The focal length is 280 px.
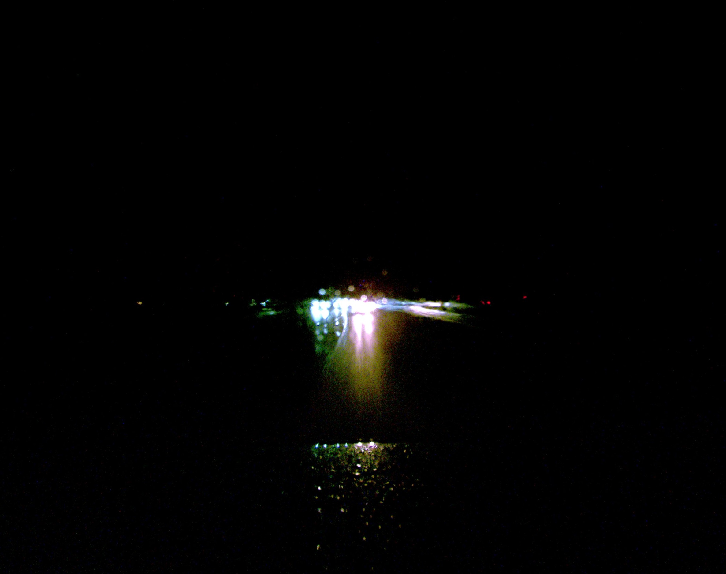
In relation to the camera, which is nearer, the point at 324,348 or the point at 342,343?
the point at 324,348

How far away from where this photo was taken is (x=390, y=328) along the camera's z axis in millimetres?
14528

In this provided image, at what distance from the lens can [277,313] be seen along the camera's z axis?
34658mm

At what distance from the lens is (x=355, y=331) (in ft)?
47.2

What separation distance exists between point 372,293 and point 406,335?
51016 millimetres

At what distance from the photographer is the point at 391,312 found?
28.1m

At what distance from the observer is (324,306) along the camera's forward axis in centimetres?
4810

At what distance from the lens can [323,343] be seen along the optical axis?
35.4 ft

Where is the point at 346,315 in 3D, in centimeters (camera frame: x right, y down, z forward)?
(-164, 286, 2783)

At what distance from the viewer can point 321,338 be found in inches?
483

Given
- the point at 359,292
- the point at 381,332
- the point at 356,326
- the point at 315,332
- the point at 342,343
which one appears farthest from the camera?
the point at 359,292

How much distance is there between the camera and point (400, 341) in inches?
410

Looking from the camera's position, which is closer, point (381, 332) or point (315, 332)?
point (381, 332)

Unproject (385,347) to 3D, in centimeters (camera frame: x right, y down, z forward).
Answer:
(78, 204, 941)

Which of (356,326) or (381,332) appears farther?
(356,326)

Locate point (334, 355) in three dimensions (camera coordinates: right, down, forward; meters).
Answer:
(-0.85, 2.07, 8.39)

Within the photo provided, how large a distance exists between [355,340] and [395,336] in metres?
1.75

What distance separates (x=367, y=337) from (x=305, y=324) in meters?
9.70

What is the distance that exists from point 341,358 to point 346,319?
1533 centimetres

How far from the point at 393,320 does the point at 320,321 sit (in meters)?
6.34

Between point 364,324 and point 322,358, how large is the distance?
9762 mm

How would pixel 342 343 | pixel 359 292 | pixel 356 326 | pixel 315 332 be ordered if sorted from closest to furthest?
pixel 342 343 < pixel 315 332 < pixel 356 326 < pixel 359 292

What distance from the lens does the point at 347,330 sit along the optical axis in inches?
576
